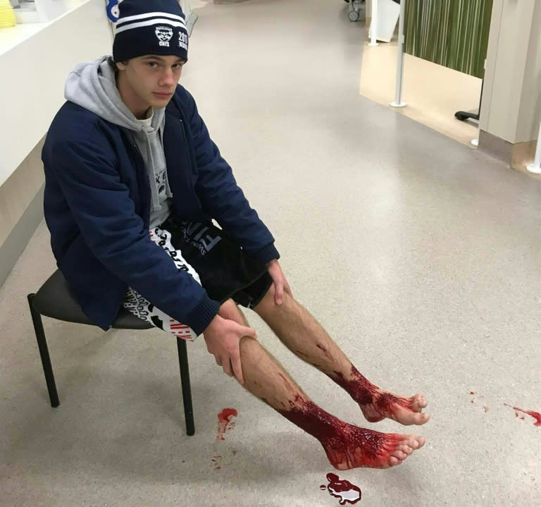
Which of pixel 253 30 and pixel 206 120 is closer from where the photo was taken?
pixel 206 120

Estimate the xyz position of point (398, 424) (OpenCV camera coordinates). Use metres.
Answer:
(0.32, 0.43, 1.51)

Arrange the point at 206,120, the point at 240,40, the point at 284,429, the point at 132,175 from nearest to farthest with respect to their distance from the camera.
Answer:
the point at 132,175 < the point at 284,429 < the point at 206,120 < the point at 240,40

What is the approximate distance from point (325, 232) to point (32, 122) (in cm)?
118

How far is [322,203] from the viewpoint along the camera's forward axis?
274 centimetres

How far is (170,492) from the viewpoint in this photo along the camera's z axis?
1372 mm

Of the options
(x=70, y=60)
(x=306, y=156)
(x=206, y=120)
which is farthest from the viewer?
(x=206, y=120)

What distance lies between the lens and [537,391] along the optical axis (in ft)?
5.26

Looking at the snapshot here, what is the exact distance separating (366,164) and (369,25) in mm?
4041

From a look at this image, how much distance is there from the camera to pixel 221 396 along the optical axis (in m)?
1.65

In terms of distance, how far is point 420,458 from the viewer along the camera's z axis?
1.43 meters

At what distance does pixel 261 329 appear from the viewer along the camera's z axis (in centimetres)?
193

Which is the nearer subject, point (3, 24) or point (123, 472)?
point (123, 472)

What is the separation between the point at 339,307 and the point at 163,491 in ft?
2.85

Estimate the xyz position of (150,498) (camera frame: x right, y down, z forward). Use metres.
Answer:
(-0.27, 0.55, 1.36)

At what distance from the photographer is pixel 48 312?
4.49 feet

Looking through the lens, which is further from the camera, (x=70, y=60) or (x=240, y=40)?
(x=240, y=40)

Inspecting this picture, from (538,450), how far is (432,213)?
1.32 metres

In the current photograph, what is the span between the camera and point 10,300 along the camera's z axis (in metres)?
2.12

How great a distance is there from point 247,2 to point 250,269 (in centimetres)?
921

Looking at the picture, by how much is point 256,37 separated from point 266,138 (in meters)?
3.60

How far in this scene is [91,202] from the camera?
1.19 m

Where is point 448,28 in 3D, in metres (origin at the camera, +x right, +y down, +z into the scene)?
(0.97, -1.23, 3.28)
